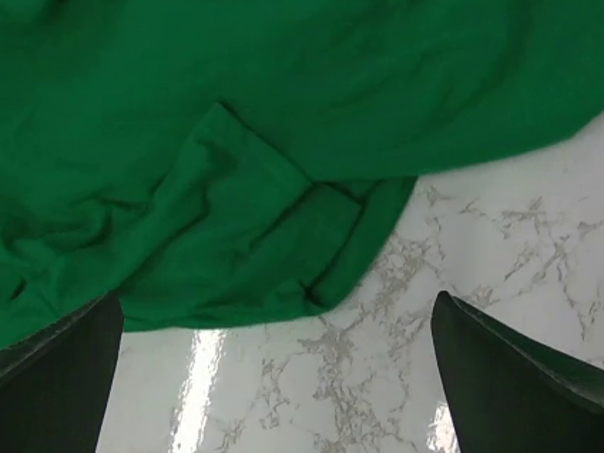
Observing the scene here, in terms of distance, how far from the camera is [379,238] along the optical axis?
347mm

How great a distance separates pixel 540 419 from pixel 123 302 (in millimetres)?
305

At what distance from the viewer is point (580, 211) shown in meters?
0.332

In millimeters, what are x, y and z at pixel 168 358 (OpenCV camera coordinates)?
(-87, 86, 360)

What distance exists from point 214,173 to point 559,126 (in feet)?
0.702

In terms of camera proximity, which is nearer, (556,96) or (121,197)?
(556,96)

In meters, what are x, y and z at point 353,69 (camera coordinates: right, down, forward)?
(0.034, -0.103, 0.368)

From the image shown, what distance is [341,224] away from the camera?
350 millimetres

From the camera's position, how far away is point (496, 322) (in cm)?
12.0

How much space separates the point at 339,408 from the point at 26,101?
0.315 meters

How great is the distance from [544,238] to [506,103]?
0.086 m

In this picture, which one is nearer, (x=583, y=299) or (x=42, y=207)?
(x=583, y=299)

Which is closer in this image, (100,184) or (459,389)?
(459,389)

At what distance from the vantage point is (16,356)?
9.9 cm

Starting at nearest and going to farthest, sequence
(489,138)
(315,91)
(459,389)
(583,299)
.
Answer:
1. (459,389)
2. (583,299)
3. (489,138)
4. (315,91)

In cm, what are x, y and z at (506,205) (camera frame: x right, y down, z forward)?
(12.3, -1.2, 34.0)

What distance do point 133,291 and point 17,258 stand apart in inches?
3.23

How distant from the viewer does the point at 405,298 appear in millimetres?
340

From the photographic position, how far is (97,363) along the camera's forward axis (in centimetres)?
12.9

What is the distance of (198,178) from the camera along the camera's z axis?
1.181 ft

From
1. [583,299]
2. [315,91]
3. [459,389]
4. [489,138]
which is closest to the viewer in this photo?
[459,389]

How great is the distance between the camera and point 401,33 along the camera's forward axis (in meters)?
0.366
